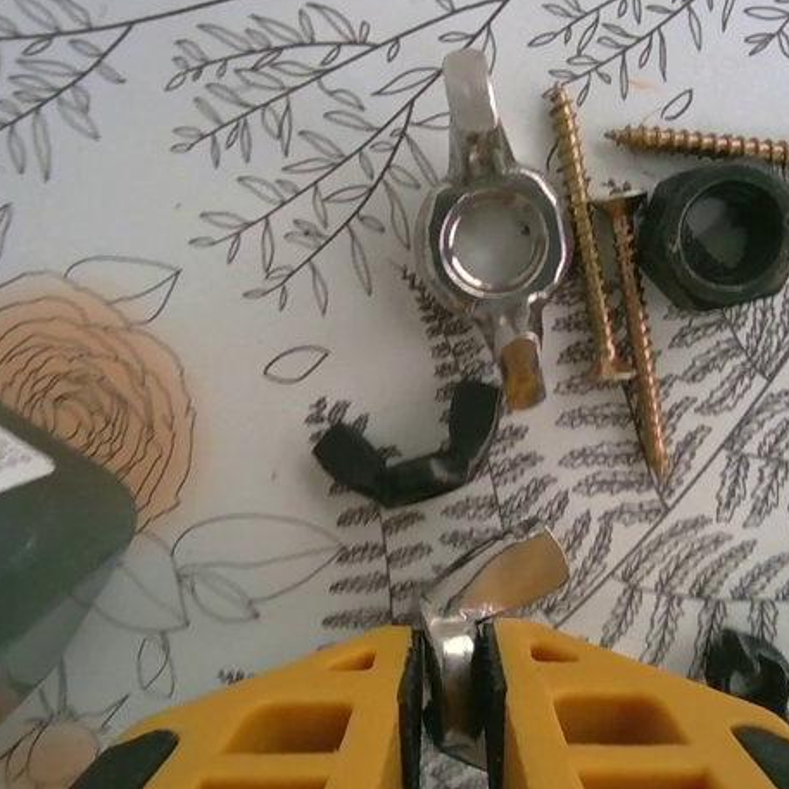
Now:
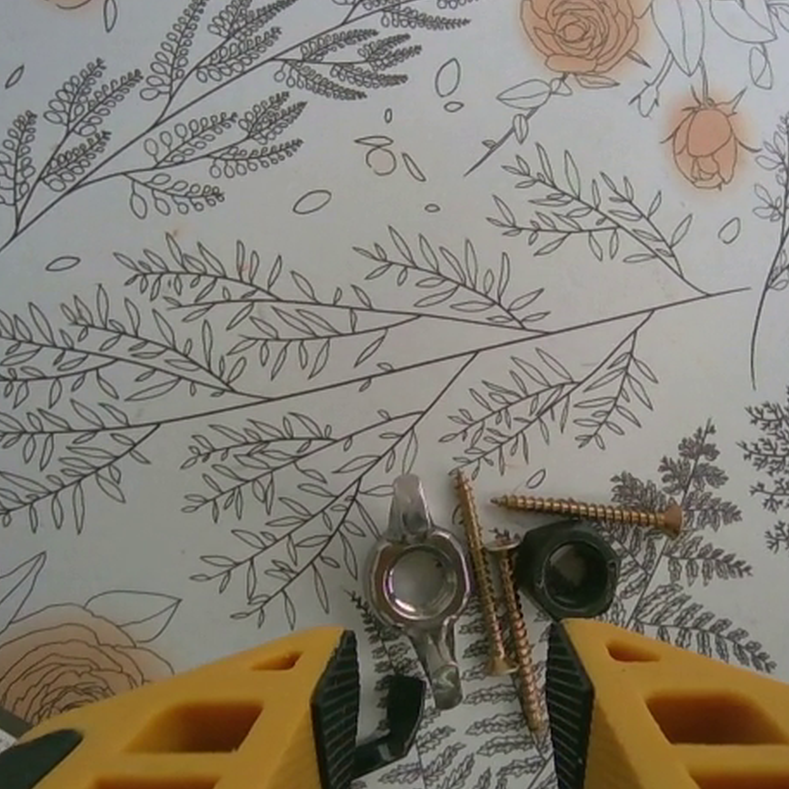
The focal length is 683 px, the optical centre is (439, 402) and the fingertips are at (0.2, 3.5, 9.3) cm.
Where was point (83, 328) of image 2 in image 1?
out of view
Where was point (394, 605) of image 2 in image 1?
[457, 278]
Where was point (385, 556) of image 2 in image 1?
[443, 204]
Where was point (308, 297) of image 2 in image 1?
out of view
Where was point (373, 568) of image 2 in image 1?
[427, 224]
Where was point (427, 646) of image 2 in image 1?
[499, 327]
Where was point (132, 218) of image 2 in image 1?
out of view
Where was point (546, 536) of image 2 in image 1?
[687, 178]
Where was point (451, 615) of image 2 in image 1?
[538, 292]
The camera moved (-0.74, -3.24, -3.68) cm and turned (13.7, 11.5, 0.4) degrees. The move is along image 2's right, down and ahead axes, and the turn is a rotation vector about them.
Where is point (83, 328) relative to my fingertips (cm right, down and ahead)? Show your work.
In image 1: out of view, so can't triangulate
Estimated depth ≈ 12.5 cm
Right of the camera = (x − centre x) × depth / focal length = (83 − 439) × 12.5 / 683 = -6.5 cm
Down from the camera = (y − centre y) × depth / focal length = (328 − 402) × 12.5 / 683 = -1.4 cm
Offset = (right, down, depth) − fingertips = (-6.5, -1.4, 12.5) − (0.2, 3.5, 9.3) = (-6.7, -4.9, 3.2) cm
Between the fingers? no
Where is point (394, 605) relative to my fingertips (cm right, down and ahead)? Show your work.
In image 1: (457, 278)
Lens distortion: small
Corrected for the turn = (457, 278) rotated by (-13.7, -11.5, -0.4) degrees = (318, 443)
Disparity in y = 443 − 605 = -162 px
Pixels from centre = 443 − 402 = 41 px
Depth = (focal length × move down − pixels from centre × move ahead) / disparity = (683 × (-3.24) − 41 × (-3.68)) / (-162) = (-2212.92 − (-150.88)) / (-162) = -2062.04 / (-162) = 12.7 cm
Right of the camera = (x − centre x) × depth / focal length = (394 − 439) × 12.7 / 683 = -0.8 cm
Down from the camera = (y − centre y) × depth / focal length = (605 − 402) × 12.7 / 683 = 3.8 cm
Offset = (right, down, depth) − fingertips = (-0.8, 3.8, 12.7) − (0.2, 3.5, 9.3) = (-1.0, 0.3, 3.4) cm
Between the fingers? no
